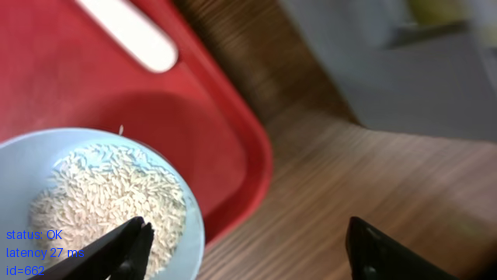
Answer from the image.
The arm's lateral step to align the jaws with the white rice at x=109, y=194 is eight centimetres to the left.
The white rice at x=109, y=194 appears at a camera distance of fifteen centimetres.
